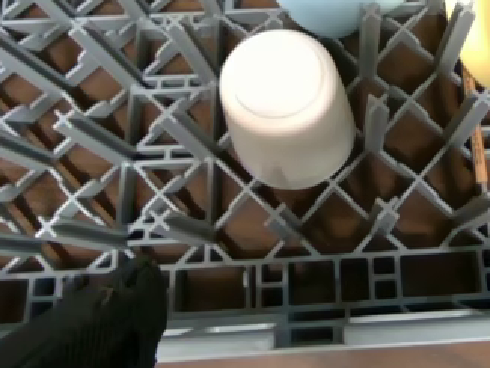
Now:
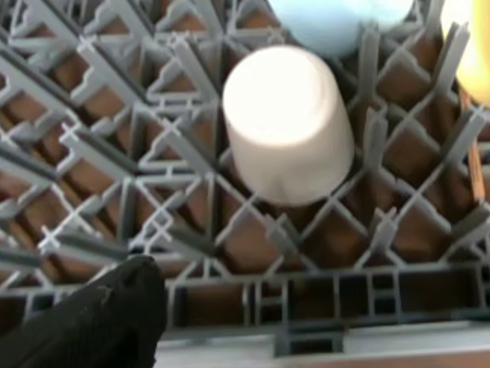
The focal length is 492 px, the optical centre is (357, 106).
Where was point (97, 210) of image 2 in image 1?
[95, 193]
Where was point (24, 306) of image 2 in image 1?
[26, 290]
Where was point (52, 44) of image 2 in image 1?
[44, 24]
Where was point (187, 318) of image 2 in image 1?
[188, 301]
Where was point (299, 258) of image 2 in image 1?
[299, 242]
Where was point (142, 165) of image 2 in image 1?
[140, 148]
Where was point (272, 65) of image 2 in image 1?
[270, 50]
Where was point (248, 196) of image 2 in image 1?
[247, 181]
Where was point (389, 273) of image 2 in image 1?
[390, 257]
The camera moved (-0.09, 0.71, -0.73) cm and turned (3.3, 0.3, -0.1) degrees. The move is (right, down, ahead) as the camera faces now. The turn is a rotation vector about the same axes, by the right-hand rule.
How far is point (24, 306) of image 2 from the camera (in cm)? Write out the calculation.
Same point in image 1: (26, 290)
Lens distortion: small
Corrected for the turn = (26, 290) rotated by (-3.3, -0.3, 0.1) degrees = (14, 323)
Shift in y = 323 − 306 = 17 px
Pixels from centre = 323 − 106 = 217 px
Depth = (focal length × move down − pixels from centre × move ahead) ÷ shift = (492 × 0.71 − 217 × (-0.73)) ÷ 17 = (349.32 − (-158.41)) ÷ 17 = 507.73 ÷ 17 = 29.9 cm
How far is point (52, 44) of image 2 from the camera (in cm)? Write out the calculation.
Same point in image 1: (44, 24)
Lens distortion: small
Corrected for the turn = (44, 24) rotated by (-3.3, -0.3, 0.1) degrees = (43, 52)
Shift in x = 43 − 52 = -9 px, too small to triangulate
Depth ≈ 35.9 cm
